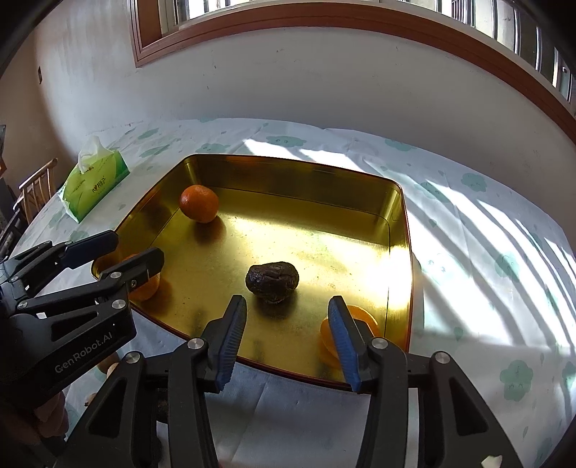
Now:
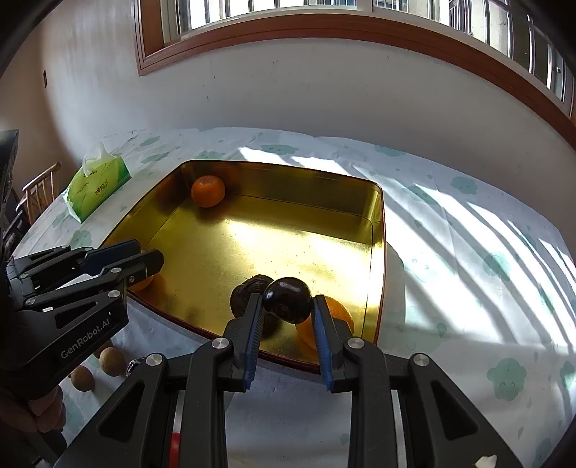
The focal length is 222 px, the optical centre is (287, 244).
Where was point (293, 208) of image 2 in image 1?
[307, 206]
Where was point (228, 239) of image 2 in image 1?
[238, 240]
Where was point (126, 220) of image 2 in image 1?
[128, 220]
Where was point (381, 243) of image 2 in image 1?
[404, 246]
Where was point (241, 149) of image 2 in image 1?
[246, 141]
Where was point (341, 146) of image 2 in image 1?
[352, 139]
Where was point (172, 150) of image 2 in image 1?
[173, 143]
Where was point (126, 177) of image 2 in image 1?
[124, 172]
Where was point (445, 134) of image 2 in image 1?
[453, 128]
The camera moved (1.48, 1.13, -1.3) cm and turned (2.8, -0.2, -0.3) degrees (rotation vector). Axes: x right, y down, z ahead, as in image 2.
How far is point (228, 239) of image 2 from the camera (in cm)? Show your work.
In image 1: (238, 240)
Lens distortion: small
Corrected for the turn = (238, 240) rotated by (-2.8, 0.2, 0.3) degrees = (239, 251)
Shift in y = 251 - 239 = 12 px
Pixels from centre = 251 - 244 = 7 px
Depth = (focal length × move down - pixels from centre × move ahead) / shift = (222 × 1.13 - 7 × (-1.3)) / 12 = (250.86 - (-9.1)) / 12 = 259.96 / 12 = 21.7 cm
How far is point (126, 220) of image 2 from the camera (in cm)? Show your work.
In image 1: (128, 220)
Lens distortion: too large to triangulate
Estimated depth ≈ 18.1 cm
